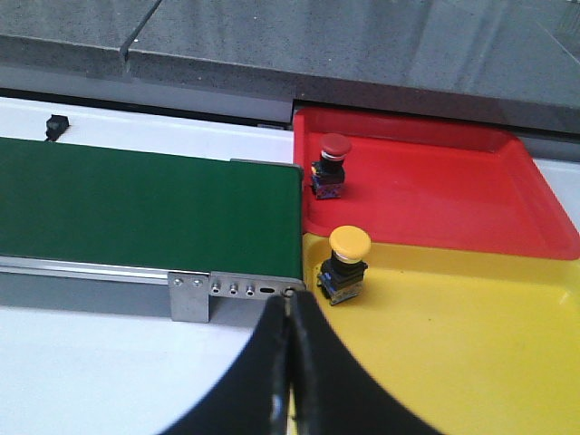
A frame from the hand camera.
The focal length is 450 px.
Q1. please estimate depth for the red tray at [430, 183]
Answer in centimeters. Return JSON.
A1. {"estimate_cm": 58.5}

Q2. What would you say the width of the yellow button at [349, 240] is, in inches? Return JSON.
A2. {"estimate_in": 1.4}

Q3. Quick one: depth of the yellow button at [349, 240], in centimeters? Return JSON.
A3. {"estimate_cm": 39.6}

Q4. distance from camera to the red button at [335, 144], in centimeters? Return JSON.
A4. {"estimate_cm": 50.0}

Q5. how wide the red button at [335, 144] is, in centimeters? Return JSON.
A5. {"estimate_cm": 3.4}

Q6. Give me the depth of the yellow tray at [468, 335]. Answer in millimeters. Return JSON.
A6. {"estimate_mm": 425}

